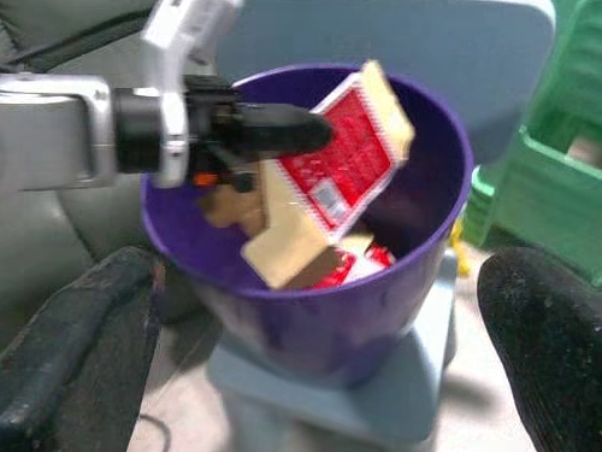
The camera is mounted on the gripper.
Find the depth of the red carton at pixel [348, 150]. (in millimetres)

400

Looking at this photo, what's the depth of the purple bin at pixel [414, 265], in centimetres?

35.2

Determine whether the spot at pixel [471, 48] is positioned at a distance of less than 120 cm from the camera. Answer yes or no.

yes

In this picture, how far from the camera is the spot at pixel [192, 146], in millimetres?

290

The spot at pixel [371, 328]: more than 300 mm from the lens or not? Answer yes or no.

yes

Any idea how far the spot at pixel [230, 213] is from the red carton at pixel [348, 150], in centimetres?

10.9

